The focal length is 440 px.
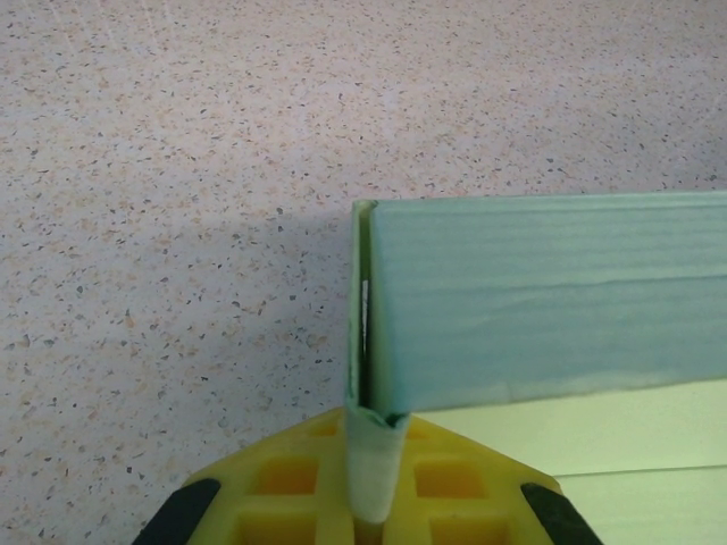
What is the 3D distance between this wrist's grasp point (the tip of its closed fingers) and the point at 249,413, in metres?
0.099

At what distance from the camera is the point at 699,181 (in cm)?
27.9

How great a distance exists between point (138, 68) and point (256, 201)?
139 millimetres

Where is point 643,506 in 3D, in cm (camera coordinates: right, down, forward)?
(9.4, 7.9, 14.7)

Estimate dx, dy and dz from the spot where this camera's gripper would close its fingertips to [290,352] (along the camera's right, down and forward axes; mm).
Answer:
(-33, 1, 99)

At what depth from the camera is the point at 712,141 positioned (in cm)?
30.2

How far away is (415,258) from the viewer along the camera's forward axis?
6.0 cm

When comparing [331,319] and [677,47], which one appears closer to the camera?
[331,319]

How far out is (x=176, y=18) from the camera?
1.042 feet

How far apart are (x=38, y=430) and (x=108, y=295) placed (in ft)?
0.195

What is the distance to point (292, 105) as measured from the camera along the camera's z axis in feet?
0.914

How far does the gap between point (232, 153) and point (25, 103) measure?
0.128m

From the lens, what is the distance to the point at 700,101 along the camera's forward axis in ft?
1.072

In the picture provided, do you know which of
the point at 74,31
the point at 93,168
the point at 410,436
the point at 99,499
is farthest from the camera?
the point at 74,31

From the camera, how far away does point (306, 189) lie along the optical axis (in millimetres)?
243

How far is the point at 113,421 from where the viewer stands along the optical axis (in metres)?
0.170

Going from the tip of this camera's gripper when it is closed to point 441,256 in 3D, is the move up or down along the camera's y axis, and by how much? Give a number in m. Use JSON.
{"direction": "up", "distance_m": 0.036}

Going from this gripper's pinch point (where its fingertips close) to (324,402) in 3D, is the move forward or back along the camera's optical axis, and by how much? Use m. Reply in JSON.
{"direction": "forward", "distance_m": 0.089}

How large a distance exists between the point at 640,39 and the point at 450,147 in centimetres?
23.5

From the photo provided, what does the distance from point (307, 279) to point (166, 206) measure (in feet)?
0.280

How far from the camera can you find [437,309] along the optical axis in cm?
5.5

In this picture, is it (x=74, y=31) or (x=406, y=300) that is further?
(x=74, y=31)

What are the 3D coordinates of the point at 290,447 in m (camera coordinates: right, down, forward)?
(-0.012, 0.029, 0.073)

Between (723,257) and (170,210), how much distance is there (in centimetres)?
22.4

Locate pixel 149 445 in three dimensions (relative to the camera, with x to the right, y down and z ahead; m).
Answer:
(-0.082, 0.066, 0.167)

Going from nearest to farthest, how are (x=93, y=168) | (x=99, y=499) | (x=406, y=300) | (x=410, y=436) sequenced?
(x=406, y=300) < (x=410, y=436) < (x=99, y=499) < (x=93, y=168)

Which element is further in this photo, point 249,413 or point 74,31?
point 74,31
